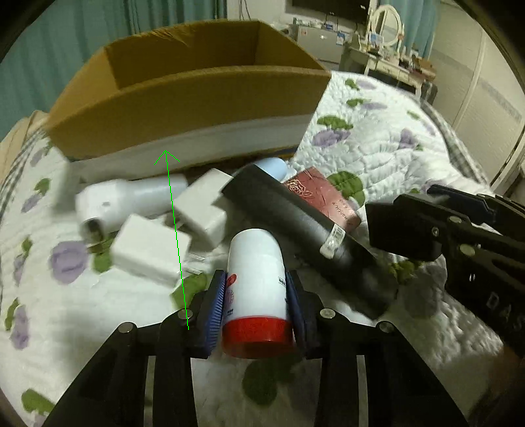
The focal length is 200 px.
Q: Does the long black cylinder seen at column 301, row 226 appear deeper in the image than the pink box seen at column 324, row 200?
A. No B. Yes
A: A
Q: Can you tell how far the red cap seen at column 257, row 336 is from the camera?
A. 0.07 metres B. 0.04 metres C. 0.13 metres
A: A
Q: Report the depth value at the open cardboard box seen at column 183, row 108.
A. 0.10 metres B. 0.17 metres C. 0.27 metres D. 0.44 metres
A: A
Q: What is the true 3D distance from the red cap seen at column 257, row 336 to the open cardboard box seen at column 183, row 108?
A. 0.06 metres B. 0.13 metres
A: B
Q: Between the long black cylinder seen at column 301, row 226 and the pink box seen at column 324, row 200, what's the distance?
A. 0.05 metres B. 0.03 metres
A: A
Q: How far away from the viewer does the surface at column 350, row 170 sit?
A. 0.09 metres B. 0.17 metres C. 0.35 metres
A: B
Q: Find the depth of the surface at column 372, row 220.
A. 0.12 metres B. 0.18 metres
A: A
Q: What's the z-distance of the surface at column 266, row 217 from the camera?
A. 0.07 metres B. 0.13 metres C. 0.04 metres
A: B
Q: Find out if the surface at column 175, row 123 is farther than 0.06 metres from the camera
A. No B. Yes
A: B
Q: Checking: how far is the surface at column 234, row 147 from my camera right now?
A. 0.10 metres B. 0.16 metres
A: B
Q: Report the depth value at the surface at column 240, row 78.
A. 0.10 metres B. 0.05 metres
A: A
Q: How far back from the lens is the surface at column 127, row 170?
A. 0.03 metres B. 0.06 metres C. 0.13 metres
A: C
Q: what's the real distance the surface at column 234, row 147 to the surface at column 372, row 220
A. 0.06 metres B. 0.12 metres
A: B
